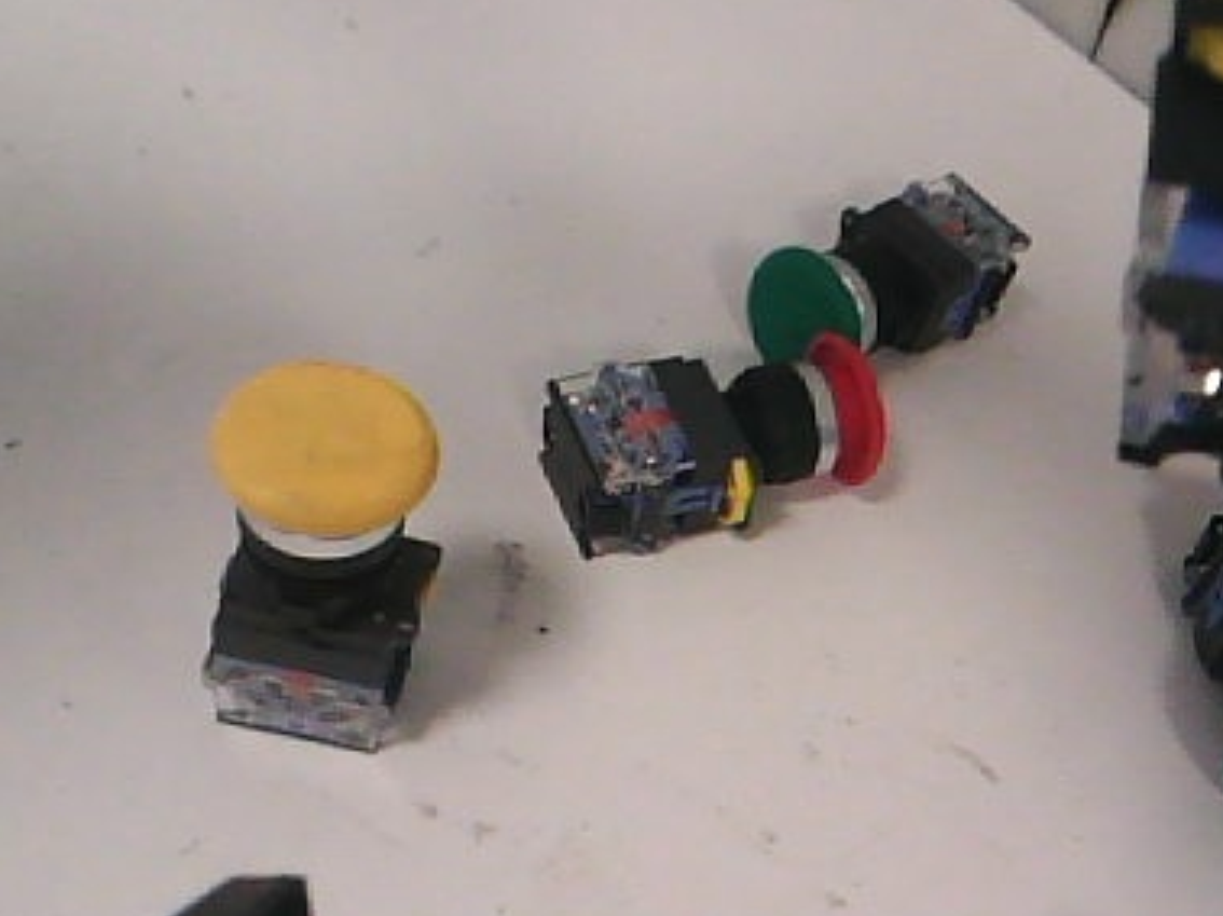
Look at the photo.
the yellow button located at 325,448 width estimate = 3.7 cm
